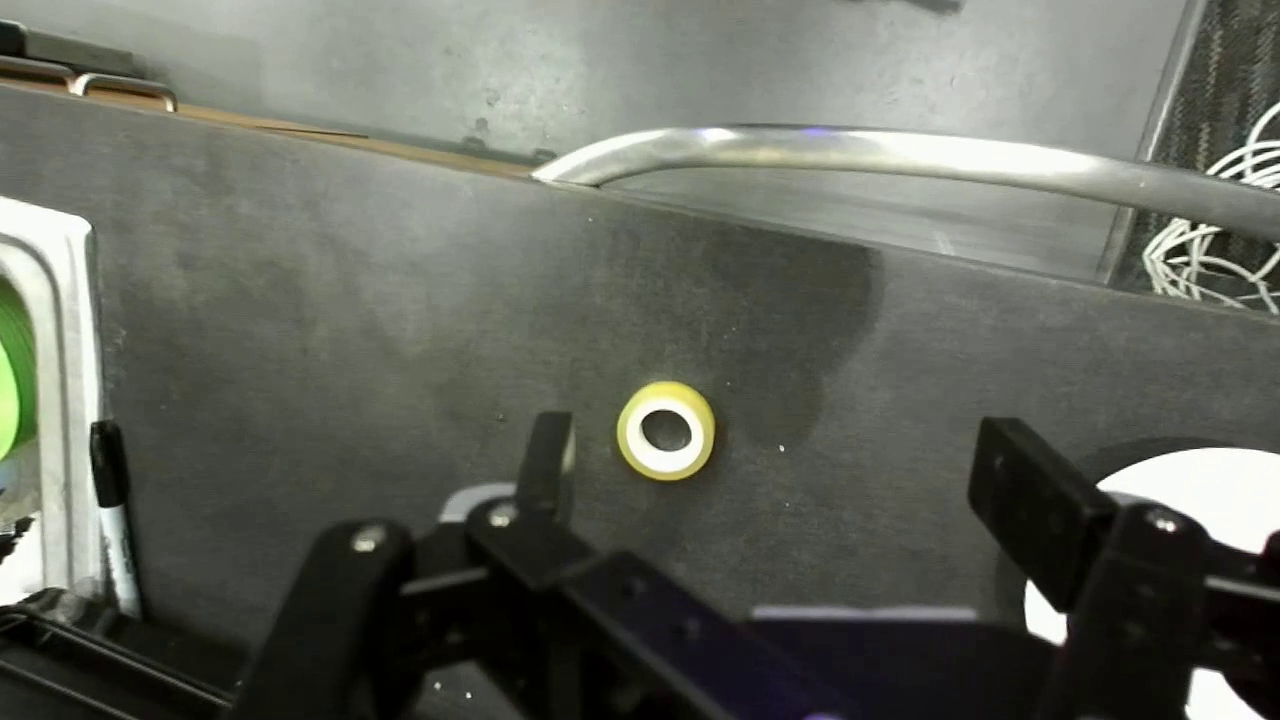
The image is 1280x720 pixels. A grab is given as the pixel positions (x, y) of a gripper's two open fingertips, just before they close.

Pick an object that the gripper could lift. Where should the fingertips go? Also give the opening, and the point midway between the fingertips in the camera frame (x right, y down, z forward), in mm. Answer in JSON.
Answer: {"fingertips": [[604, 400], [730, 460]], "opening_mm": 67, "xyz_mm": [12, 34, 353]}

